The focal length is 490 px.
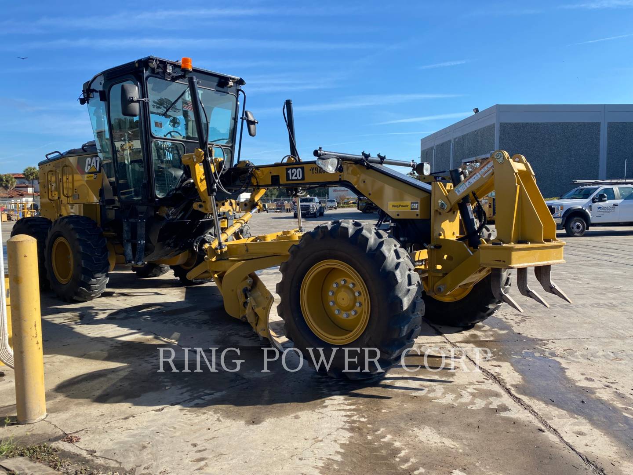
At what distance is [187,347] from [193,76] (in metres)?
3.49

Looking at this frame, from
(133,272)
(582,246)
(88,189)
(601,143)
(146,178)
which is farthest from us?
(601,143)

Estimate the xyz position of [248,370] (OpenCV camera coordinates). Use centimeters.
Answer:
(-64, 125, 462)

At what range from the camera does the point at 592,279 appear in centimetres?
877

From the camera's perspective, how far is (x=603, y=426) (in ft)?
11.3

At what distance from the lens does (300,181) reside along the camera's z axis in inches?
213

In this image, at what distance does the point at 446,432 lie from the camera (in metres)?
3.35

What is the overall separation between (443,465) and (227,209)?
5.26m

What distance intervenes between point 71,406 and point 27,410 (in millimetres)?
380

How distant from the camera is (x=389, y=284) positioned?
12.6 feet

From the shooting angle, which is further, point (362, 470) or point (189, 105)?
point (189, 105)

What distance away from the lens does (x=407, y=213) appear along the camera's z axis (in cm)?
490

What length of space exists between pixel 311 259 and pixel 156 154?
3.69 m

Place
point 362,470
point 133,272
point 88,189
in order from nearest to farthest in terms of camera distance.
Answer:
point 362,470, point 88,189, point 133,272

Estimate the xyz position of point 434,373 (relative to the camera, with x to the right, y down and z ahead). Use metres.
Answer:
(1.07, 1.24, 4.46)

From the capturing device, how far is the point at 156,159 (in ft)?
22.9

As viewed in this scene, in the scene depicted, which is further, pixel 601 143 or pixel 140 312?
pixel 601 143

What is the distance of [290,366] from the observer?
472 cm

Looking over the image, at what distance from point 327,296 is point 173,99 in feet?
13.7

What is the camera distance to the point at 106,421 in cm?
358

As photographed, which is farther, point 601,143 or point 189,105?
point 601,143

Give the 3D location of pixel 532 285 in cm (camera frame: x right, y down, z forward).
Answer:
(381, 85, 866)

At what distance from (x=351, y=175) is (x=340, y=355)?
1875mm
